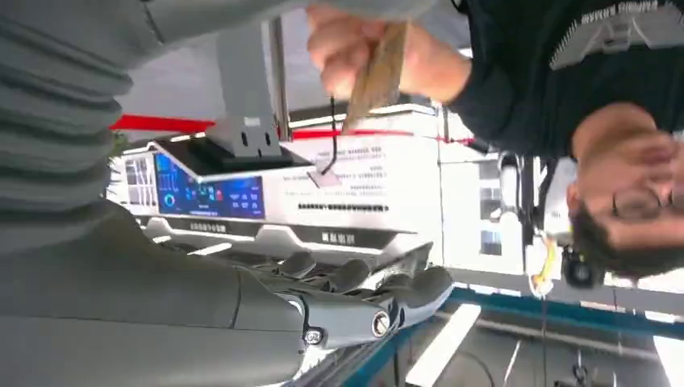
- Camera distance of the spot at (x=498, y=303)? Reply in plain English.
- Somewhere near 3.04 metres.
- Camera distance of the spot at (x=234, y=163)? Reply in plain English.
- Somewhere near 1.13 metres.
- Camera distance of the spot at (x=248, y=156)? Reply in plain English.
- Somewhere near 1.18 metres.
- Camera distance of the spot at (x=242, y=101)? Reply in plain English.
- Somewhere near 1.22 metres.
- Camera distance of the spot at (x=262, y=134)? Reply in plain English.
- Somewhere near 1.24 metres.
